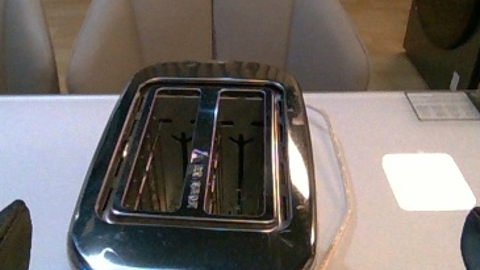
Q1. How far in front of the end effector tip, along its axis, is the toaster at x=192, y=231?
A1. 0.153 meters

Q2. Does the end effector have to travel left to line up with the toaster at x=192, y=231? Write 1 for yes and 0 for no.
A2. 1

